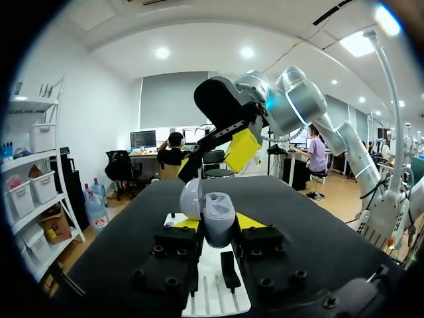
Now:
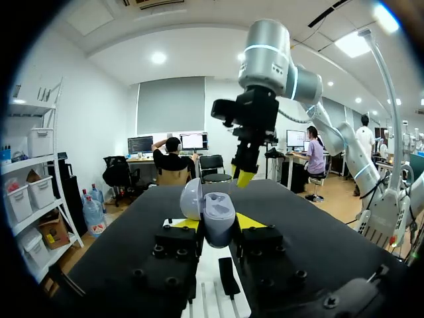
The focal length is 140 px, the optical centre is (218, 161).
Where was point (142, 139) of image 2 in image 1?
[144, 133]
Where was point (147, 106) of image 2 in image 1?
[150, 100]
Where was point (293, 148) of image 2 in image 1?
[295, 144]
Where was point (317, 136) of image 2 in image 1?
[318, 134]
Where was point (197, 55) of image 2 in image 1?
[200, 50]
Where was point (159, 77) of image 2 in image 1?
[163, 71]
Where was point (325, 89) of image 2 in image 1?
[329, 88]
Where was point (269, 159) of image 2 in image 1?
[272, 156]
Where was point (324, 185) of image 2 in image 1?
[326, 183]
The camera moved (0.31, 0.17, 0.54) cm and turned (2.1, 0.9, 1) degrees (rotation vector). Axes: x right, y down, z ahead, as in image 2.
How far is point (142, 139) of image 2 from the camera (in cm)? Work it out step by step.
In image 1: (144, 133)
Lens distortion: too large to triangulate
Depth ≈ 241.1 cm
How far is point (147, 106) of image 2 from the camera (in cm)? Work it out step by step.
In image 1: (150, 100)
Lens distortion: too large to triangulate
Depth ≈ 260.7 cm
